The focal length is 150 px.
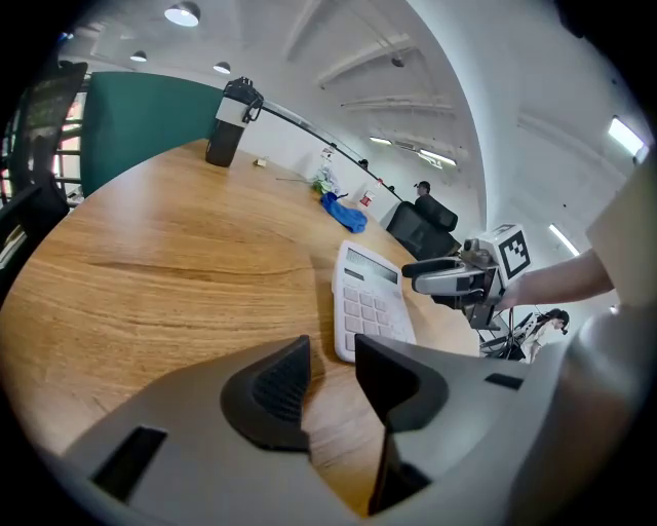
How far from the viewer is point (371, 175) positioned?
88.8cm

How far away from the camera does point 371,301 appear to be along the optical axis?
0.17 metres

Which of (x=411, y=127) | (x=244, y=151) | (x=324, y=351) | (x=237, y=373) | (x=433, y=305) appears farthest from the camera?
(x=411, y=127)

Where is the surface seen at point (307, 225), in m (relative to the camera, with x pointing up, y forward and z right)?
(0.069, 0.297, -0.042)

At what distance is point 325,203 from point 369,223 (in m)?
0.30

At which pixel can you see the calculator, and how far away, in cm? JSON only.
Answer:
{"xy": [371, 299], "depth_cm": 17.2}

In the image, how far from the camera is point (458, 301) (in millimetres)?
205

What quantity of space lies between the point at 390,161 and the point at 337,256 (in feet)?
19.44

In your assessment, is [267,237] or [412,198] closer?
[267,237]

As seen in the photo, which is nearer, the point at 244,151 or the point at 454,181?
the point at 244,151

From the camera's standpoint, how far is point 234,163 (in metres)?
0.36

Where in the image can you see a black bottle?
(228, 123)

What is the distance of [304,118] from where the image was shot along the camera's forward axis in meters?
3.79

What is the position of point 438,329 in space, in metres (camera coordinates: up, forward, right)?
(-0.146, 0.270, 0.232)

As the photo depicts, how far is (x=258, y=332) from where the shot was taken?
0.10 metres

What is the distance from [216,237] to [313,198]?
15.13 inches

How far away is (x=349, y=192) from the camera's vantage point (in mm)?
922

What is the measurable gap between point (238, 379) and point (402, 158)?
6132 millimetres

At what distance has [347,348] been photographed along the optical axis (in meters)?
0.12
